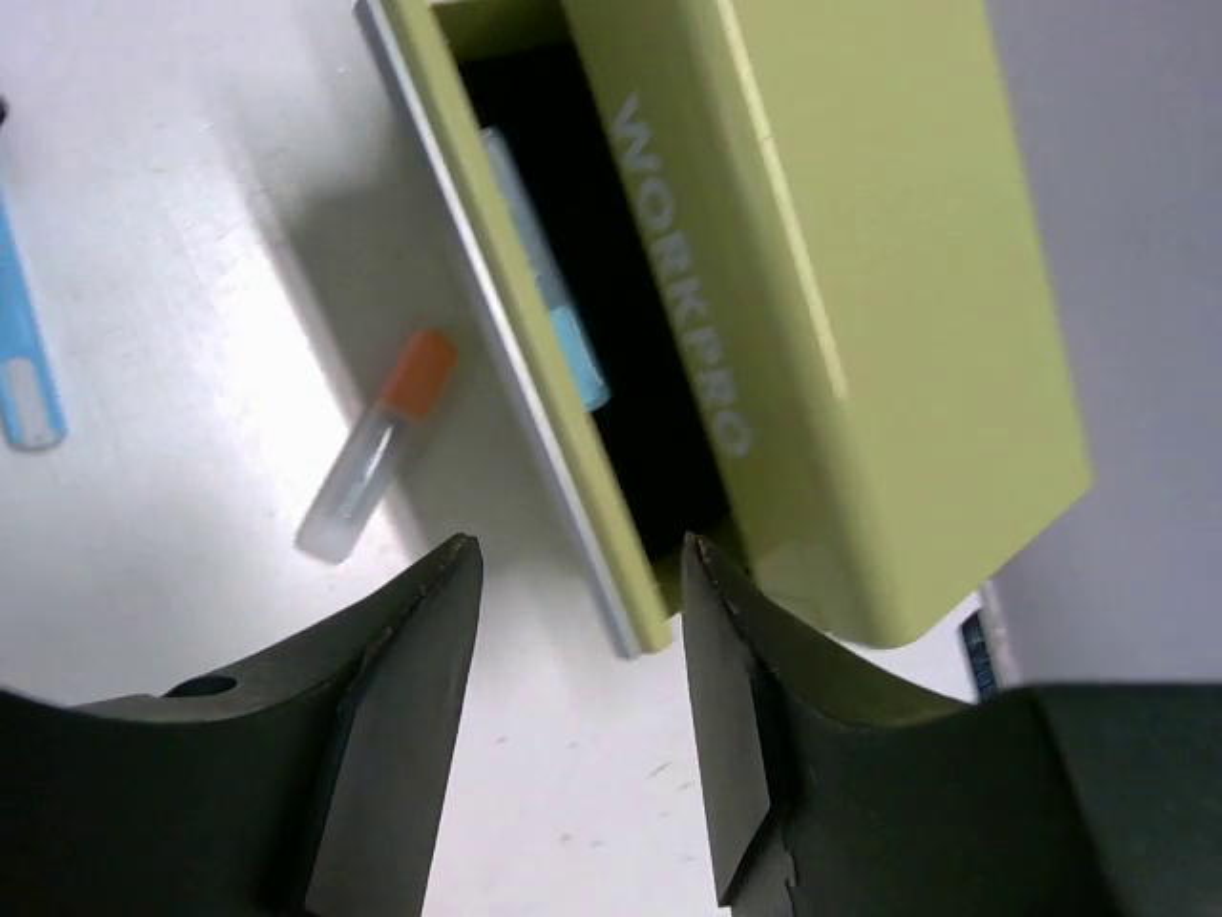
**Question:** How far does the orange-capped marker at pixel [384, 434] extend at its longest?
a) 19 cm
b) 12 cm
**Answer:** b

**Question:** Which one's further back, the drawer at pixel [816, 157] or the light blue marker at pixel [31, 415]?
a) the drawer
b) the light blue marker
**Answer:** b

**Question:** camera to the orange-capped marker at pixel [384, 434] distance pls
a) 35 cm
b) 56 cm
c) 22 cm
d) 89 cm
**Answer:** a

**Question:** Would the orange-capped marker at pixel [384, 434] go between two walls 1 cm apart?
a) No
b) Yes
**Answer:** a

